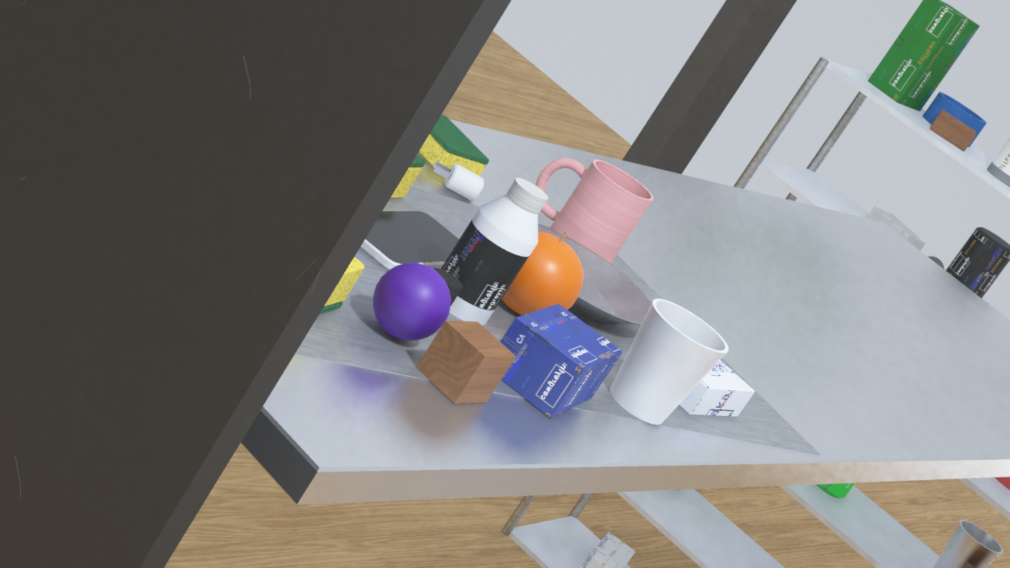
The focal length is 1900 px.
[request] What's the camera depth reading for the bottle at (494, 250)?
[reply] 1.47 meters.
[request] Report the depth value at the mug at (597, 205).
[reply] 1.78 meters.
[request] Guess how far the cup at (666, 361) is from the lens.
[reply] 1.50 meters.
